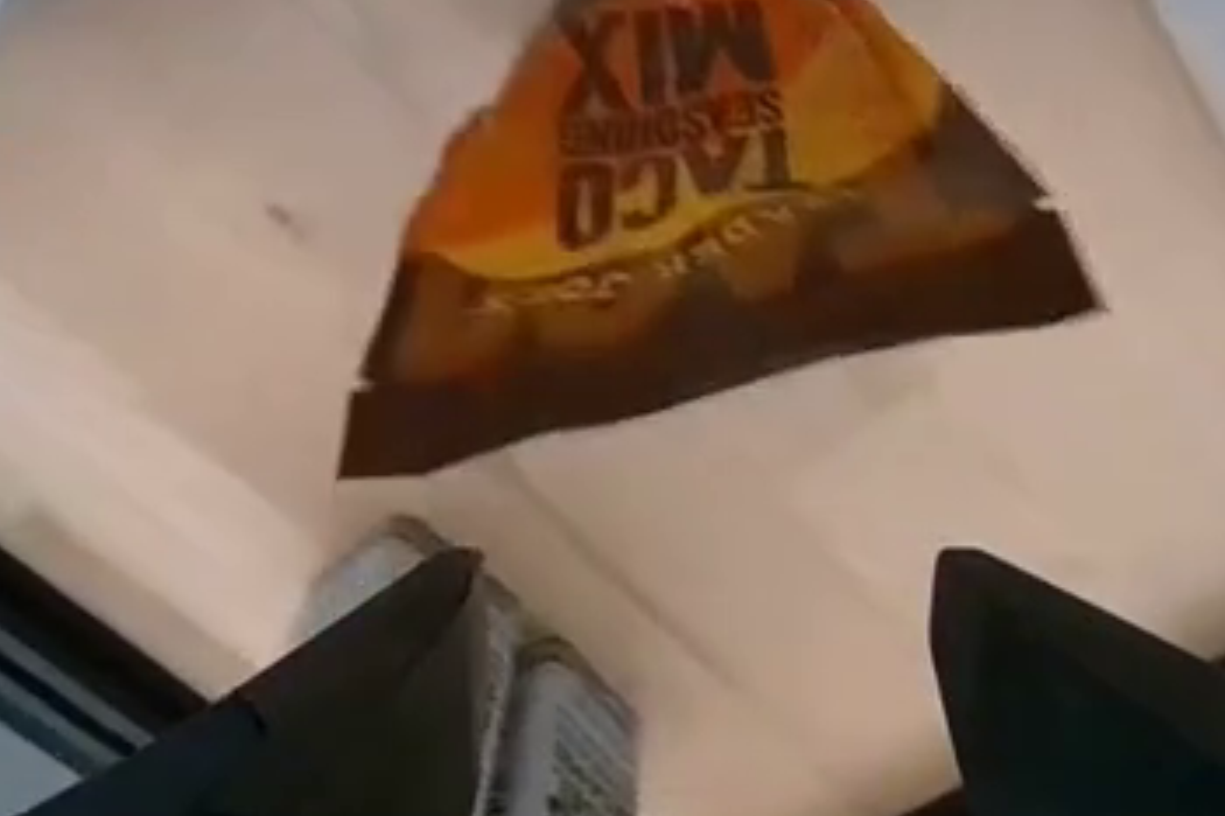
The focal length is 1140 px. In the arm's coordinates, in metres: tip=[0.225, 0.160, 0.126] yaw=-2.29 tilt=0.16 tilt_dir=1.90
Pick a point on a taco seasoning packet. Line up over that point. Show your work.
Taco seasoning packet: at (729, 204)
Going straight down, the gripper lands at: (733, 174)
Offset right in the image ≈ -0.001 m
Offset up in the image ≈ 0.024 m (measured in the arm's xy plane; from this camera angle, the point appears below the landing spot)
Image right, in the arm's axes = (cos(yaw), sin(yaw)) = (cos(-2.29), sin(-2.29)) = (-0.659, -0.752)
Image up, in the arm's axes = (-sin(yaw), cos(yaw)) = (0.752, -0.659)
Move = offset right * image right + offset up * image up = -0.001 * (-0.659, -0.752) + 0.024 * (0.752, -0.659) = (0.019, -0.015) m
Goal = tip + move = (0.225, 0.160) + (0.019, -0.015) = (0.244, 0.145) m
Length of the move = sqrt(0.019^2 + (-0.015)^2) = 0.024 m
Lined up to begin with (within 0.02 m)? 0.024 >= 0.02, so no
